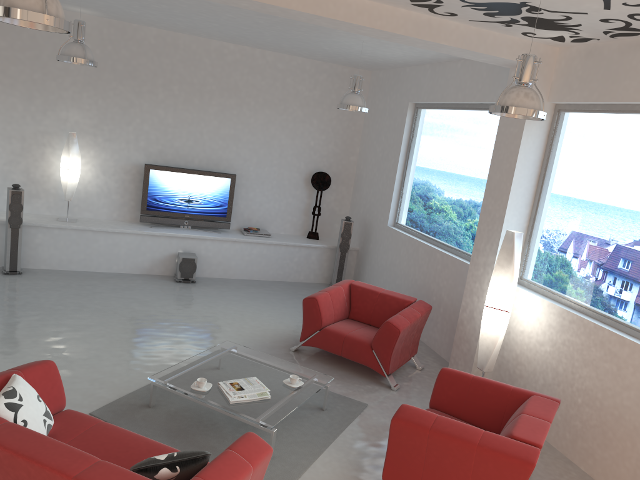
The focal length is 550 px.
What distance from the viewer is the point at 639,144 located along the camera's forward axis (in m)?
4.47

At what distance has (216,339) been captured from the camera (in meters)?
6.15

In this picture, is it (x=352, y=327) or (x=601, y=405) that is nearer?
(x=601, y=405)

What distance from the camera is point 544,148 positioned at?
5.42 metres

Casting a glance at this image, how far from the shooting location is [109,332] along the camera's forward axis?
19.4 ft

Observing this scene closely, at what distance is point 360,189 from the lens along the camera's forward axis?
923 cm

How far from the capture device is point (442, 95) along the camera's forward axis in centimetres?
707

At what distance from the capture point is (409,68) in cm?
795

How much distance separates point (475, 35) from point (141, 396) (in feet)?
14.0

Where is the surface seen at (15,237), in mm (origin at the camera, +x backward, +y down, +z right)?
(-7147, -36, -3929)

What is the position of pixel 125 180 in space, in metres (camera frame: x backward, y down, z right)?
(-8.31, -0.89, -2.91)

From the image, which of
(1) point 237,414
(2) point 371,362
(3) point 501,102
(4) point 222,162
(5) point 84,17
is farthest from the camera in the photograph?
(4) point 222,162

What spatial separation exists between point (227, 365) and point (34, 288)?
11.2 ft

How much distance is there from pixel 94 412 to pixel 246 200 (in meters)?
5.08

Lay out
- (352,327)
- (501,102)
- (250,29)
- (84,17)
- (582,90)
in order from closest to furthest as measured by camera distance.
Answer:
(501,102)
(582,90)
(352,327)
(250,29)
(84,17)

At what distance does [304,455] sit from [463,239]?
11.3 feet

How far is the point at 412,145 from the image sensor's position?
7.95 meters

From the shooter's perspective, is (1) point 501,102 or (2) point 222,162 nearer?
(1) point 501,102

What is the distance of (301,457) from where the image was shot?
4166mm

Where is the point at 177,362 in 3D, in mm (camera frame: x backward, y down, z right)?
(-5425, 1202, -1398)

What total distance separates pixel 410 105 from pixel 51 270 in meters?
5.52

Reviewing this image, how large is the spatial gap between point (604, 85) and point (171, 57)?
5880mm
